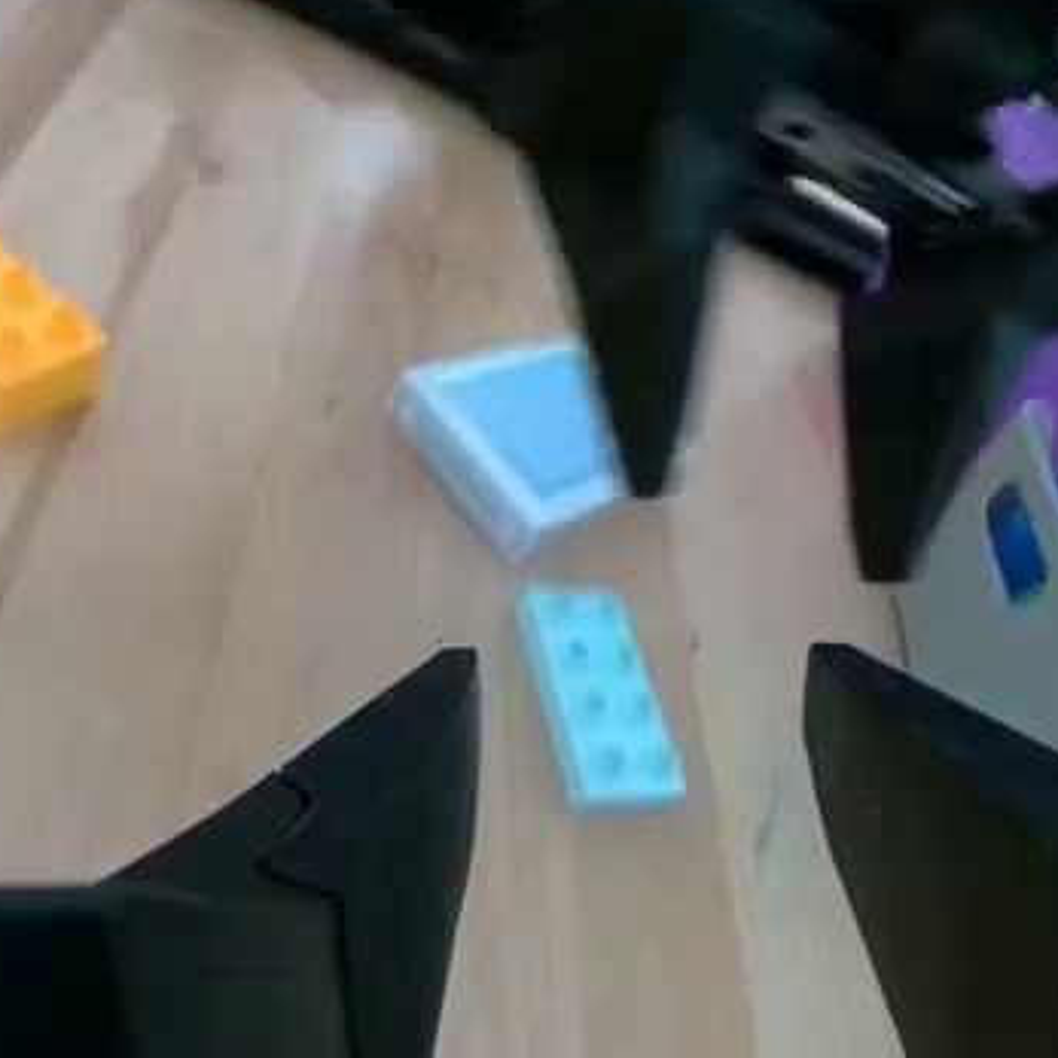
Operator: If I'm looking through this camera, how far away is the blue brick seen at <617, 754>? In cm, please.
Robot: 26.2
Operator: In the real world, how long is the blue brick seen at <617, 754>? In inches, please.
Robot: 2.6
